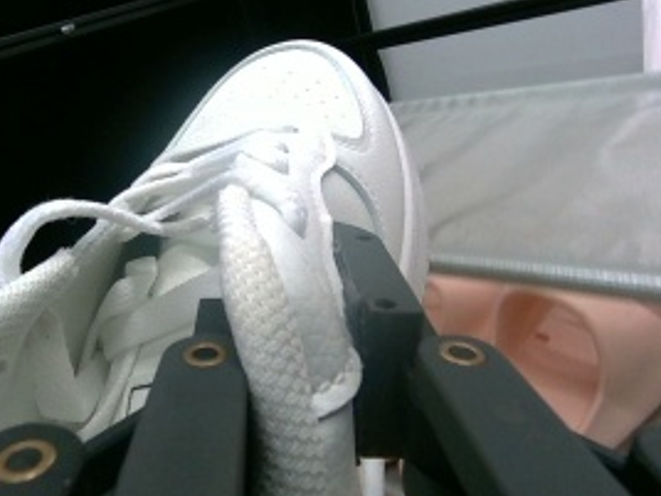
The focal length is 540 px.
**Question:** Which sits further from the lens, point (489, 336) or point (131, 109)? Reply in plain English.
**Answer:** Point (131, 109), it's more distant.

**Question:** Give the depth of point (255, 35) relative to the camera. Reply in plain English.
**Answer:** Its depth is about 56.0 inches.

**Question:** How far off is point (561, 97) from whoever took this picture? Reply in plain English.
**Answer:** Approximately 16.2 inches.

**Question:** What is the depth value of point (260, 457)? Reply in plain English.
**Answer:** The depth is 2.8 inches.

